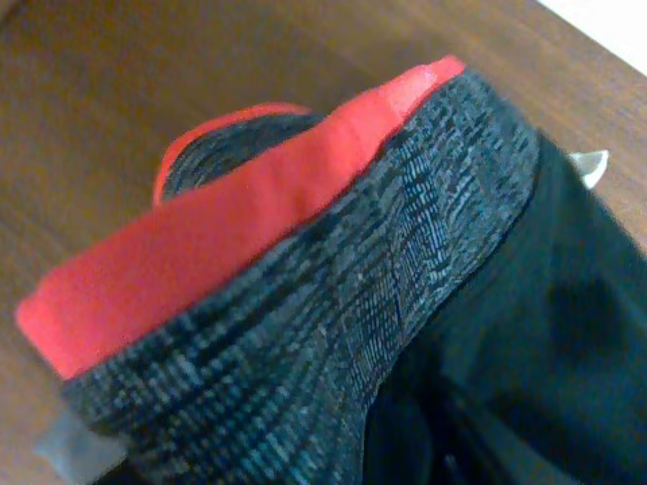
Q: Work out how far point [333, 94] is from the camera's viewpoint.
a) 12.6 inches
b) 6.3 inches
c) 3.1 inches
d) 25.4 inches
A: a)
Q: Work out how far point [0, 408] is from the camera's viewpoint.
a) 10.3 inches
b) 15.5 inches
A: a)
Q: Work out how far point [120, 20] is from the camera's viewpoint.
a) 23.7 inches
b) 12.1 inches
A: b)
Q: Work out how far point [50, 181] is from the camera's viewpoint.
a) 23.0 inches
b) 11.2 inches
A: b)
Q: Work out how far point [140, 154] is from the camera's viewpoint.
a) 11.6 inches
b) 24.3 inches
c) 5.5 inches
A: a)
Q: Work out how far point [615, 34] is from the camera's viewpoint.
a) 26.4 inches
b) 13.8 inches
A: b)
